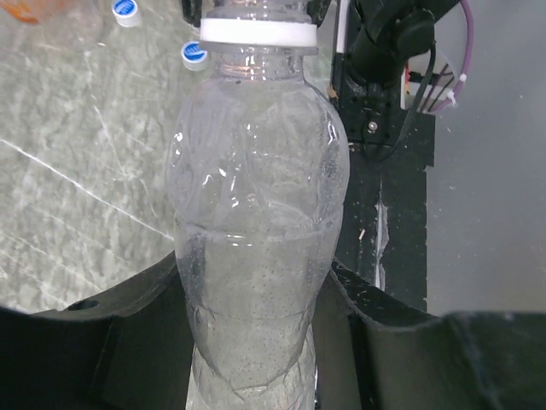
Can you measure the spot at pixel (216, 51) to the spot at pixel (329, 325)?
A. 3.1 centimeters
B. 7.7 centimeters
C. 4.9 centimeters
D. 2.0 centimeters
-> B
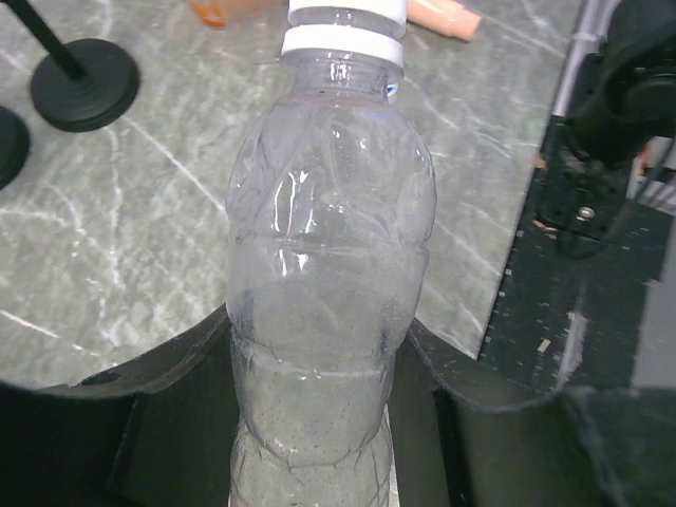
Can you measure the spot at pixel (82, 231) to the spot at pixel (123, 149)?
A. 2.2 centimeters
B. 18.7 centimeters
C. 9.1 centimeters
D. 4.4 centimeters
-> C
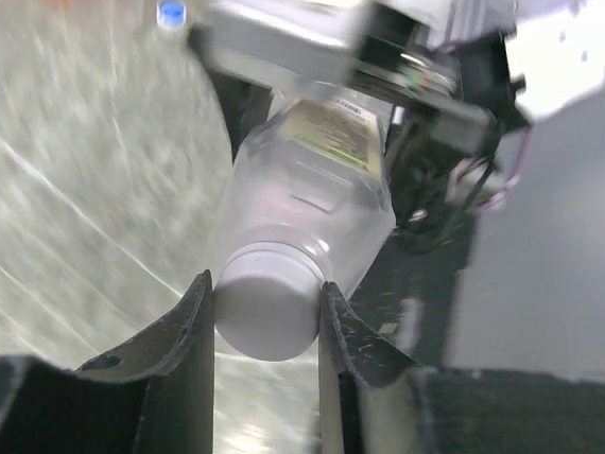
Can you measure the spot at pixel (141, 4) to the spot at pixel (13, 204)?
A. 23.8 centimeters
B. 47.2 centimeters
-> A
